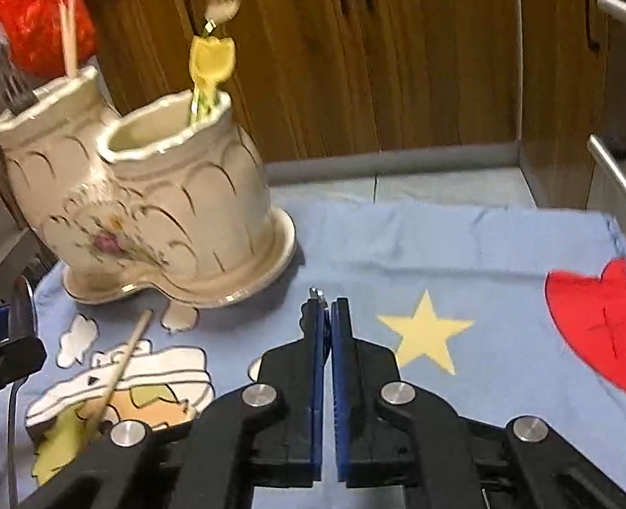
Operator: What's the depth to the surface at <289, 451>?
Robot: It's roughly 2.8 inches from the lens.
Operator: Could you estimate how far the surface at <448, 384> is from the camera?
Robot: About 7.5 inches.
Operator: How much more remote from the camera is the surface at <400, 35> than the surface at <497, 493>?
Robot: Around 33.7 inches, I think.
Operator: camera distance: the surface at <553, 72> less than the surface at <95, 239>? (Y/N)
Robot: N
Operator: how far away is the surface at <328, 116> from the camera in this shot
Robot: The depth is 43.9 inches.
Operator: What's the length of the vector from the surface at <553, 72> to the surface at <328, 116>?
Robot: It comes to 24.5 inches.
